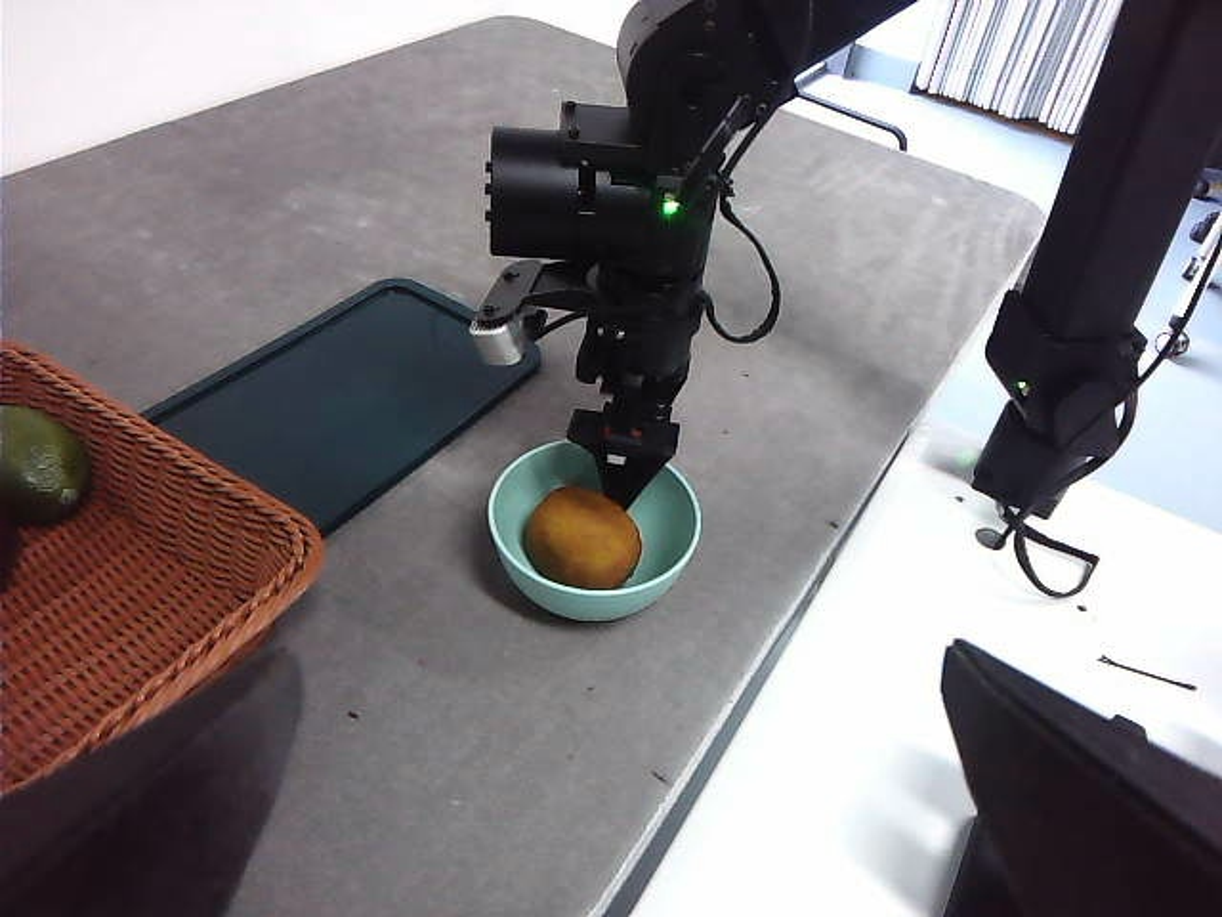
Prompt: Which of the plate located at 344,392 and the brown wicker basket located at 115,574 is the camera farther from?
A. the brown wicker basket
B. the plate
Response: B

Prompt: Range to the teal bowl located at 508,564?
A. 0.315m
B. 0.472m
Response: B

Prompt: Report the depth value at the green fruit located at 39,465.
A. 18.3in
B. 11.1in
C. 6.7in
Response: A

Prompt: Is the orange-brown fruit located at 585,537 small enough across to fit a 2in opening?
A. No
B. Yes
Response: A

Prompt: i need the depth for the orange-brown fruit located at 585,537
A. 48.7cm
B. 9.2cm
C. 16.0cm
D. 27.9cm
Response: A

